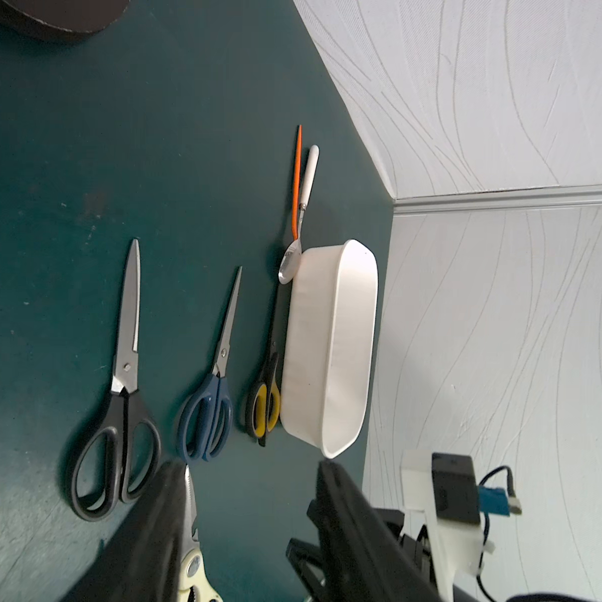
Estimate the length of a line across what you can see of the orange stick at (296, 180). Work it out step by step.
Real size ~ 12.7 cm
Edges: (294, 239), (298, 126)
Size in pixels = sqrt((298 - 294)**2 + (239 - 126)**2) = 113 px
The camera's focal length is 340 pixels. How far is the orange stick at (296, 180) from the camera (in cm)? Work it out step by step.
Depth = focal length * real size / size in pixels = 340 * 12.7 / 113 = 38.2 cm
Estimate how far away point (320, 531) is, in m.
0.096
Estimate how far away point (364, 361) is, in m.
0.506
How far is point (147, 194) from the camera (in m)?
0.237
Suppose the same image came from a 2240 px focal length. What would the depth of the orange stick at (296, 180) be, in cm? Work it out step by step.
Depth = focal length * real size / size in pixels = 2240 * 12.7 / 113 = 251.8 cm
